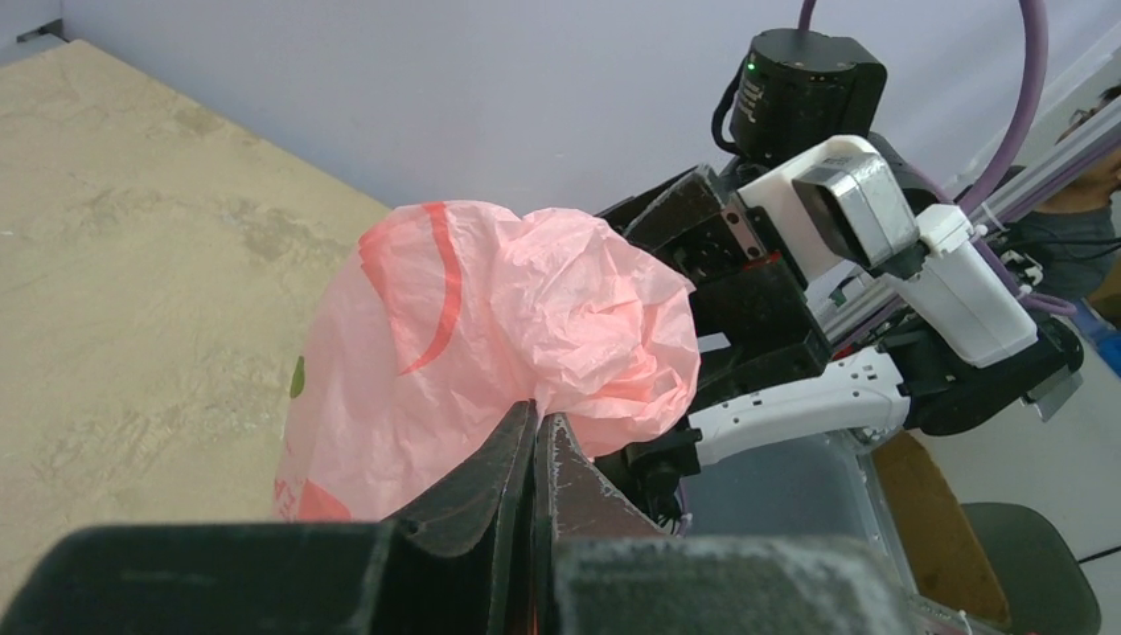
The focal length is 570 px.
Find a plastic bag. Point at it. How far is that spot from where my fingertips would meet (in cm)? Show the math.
Where the fingertips would meet: at (538, 416), depth ≈ 14.8 cm
Plastic bag: at (492, 310), depth ≈ 14.6 cm
Forward = object depth − fingertip depth = 14.6 − 14.8 = -0.2 cm
Right of the fingertips ≈ -1.2 cm
Down from the fingertips ≈ -2.7 cm
Distance = √(forward² + right² + down²) = √((-0.2)² + (-1.2)² + (-2.7)²) = 3.0 cm
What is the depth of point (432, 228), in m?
0.159
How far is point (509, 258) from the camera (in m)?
0.149
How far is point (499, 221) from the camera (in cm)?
15.4
